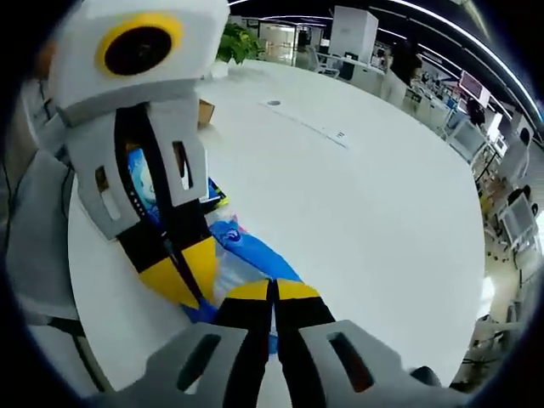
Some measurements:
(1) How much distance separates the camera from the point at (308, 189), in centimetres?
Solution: 25.2 cm, roughly.
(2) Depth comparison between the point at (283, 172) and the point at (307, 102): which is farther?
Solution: That would be the point at (307, 102).
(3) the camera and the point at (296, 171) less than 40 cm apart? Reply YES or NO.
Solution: YES
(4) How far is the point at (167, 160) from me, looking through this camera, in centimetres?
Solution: The point at (167, 160) sits about 7.3 cm away.
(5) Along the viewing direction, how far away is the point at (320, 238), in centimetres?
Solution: Approximately 20.6 cm.
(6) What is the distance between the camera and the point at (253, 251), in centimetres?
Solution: The camera is 13.5 cm from the point at (253, 251).
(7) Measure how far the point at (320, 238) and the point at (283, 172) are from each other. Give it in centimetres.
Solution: It's about 11.7 cm.
